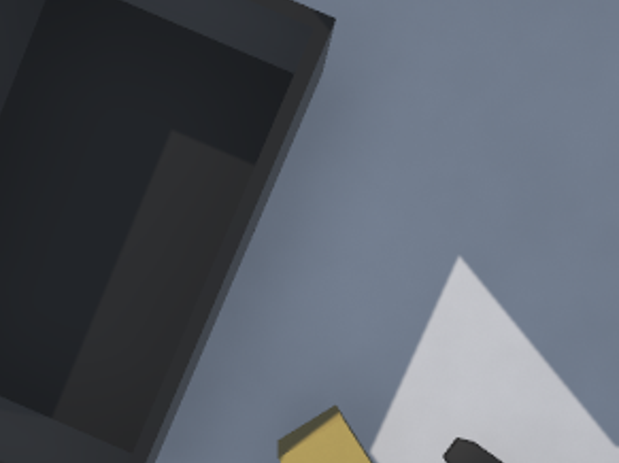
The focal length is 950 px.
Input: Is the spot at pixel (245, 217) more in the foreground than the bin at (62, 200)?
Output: Yep.
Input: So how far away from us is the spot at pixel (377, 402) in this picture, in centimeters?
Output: It's 36.4 centimeters away.
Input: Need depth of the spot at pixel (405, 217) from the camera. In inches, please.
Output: 14.4 inches.
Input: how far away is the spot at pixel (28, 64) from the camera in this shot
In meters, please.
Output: Estimated at 0.360 meters.
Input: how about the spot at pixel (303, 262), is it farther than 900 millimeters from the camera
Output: Nope.
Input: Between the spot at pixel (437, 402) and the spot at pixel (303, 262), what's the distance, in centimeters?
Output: Estimated: 7.4 centimeters.
